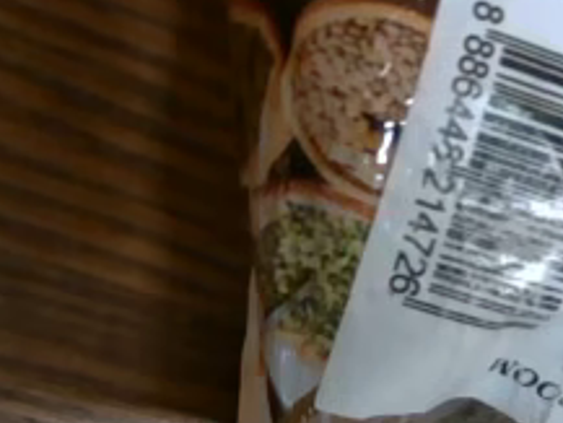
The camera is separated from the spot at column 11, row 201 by 96 mm.
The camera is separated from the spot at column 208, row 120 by 96 mm.
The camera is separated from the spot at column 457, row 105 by 75 mm.
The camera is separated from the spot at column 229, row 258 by 100 mm.
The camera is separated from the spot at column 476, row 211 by 77 mm.
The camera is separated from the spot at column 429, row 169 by 76 mm.
